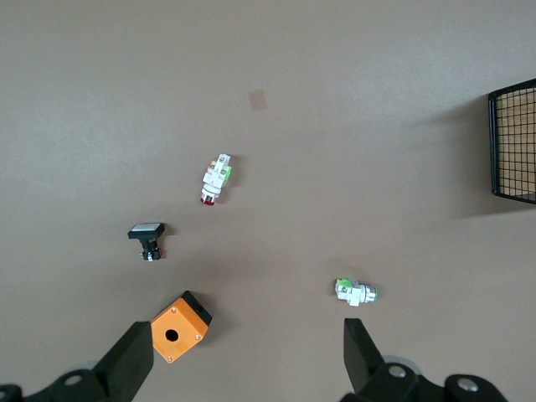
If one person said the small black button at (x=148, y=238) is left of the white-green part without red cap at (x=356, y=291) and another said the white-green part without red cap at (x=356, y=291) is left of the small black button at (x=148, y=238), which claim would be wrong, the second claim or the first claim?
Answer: the second claim
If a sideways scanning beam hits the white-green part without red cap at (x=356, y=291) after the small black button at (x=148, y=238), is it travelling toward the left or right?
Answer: right
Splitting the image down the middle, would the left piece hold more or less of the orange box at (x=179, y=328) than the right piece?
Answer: more
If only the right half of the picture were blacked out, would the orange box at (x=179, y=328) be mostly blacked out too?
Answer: no
